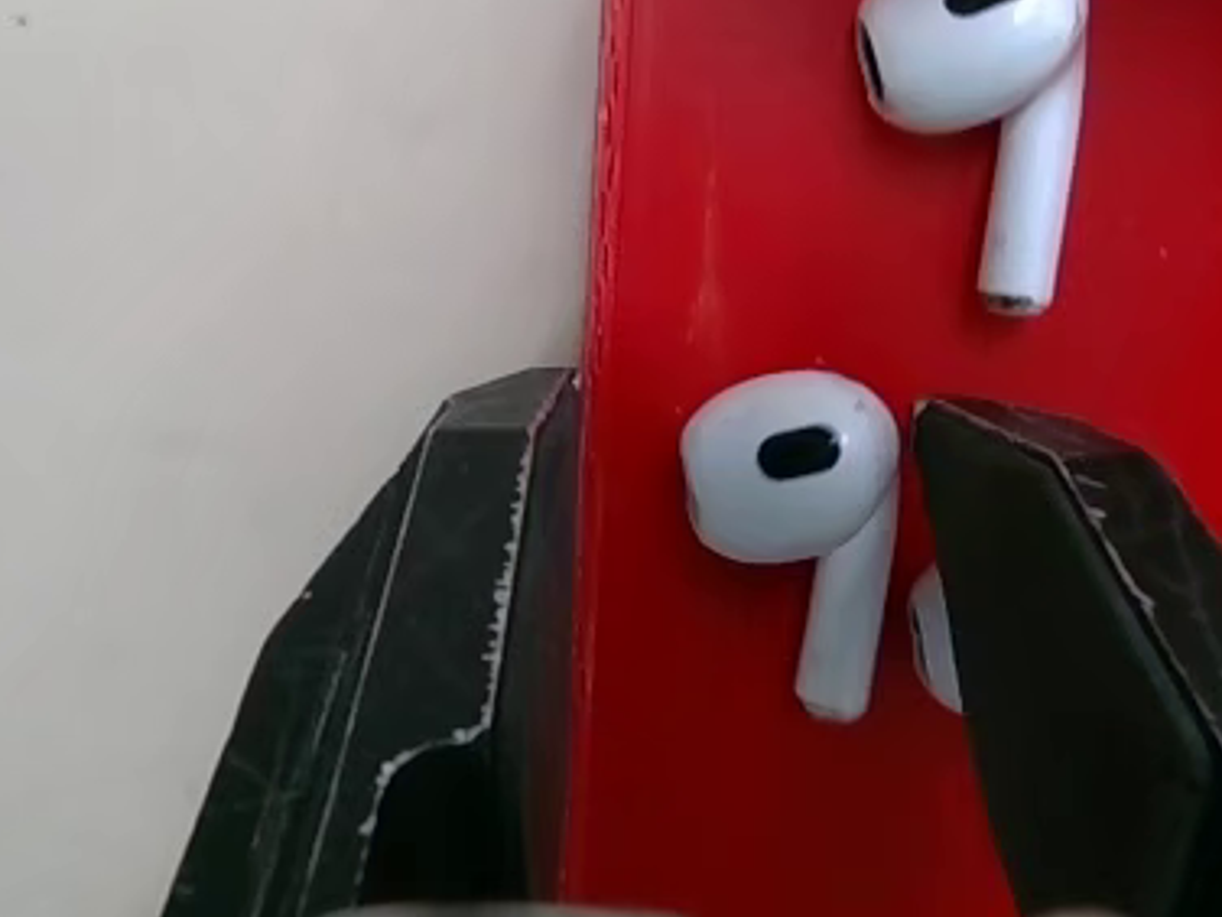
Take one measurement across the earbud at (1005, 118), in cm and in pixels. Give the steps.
Actual size ≈ 1.6 cm
Opposite edges: (885, 118), (1080, 118)
Size in the image = 1080 - 885 = 195 px
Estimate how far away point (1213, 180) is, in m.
0.110
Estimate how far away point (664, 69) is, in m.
0.105
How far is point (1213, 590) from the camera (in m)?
0.072
